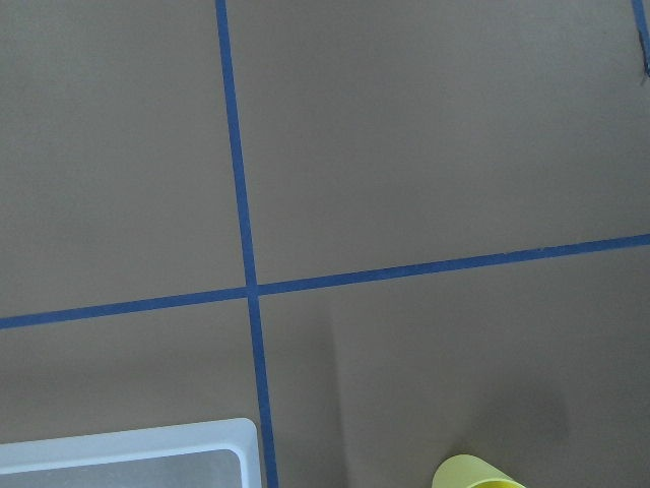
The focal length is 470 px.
1. Please tell me the depth of the spot at pixel <513, 138> as seen from the camera. Measure in mm. Leave out the unit.
437
2. Does the spot at pixel <35, 462> appear deeper in the image than the spot at pixel <402, 292>?
no
3. So how far away from us is the spot at pixel <421, 247> in this picture? Measure in mm. Leave out the unit.
428
4. Estimate depth: the spot at pixel <553, 264>. Measure in mm. Leave out the unit.
426
5. Is the spot at pixel <293, 101> less than 200 millimeters out from the lens?
no
6. Give me the depth of the spot at pixel <614, 276>. Measure in mm. Leave out the unit.
425
